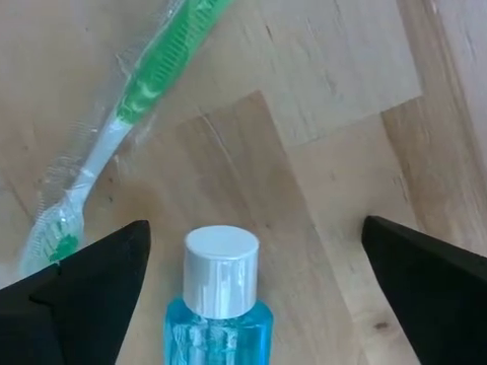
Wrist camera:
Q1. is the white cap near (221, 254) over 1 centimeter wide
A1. yes

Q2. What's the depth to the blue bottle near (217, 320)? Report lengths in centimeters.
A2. 10.3 centimeters

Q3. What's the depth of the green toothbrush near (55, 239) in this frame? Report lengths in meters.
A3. 0.108 meters

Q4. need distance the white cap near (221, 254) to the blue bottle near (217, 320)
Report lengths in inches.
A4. 0.9 inches

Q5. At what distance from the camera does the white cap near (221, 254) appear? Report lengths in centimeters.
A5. 9.7 centimeters

